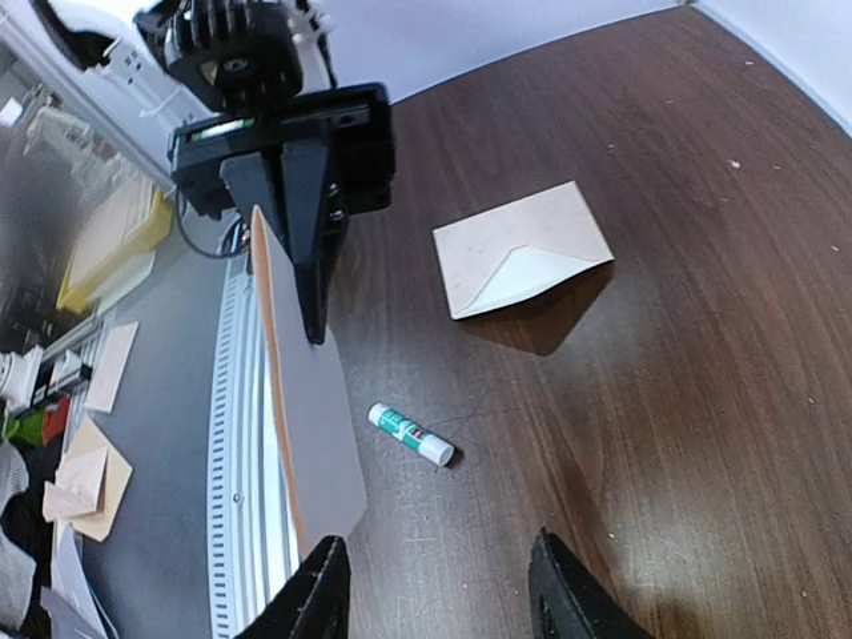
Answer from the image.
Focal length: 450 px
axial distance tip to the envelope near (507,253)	367 millimetres
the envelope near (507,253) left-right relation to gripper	Right
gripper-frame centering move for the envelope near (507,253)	72 millimetres right / 33 millimetres down
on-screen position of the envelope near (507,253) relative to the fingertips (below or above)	Above
